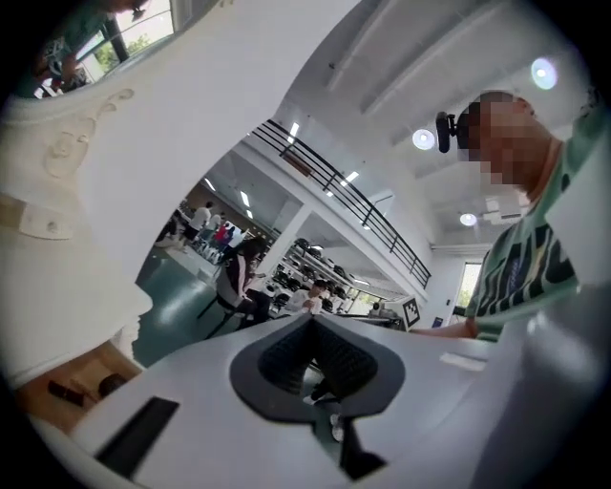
The camera sees pixel [427, 143] at a depth of 7.6 feet.
Between pixel [421, 247] and pixel [345, 223], the greater distance from the camera belongs to pixel [421, 247].
Between pixel [391, 278] and pixel [269, 302], the one that lies farther from the camera is pixel [391, 278].
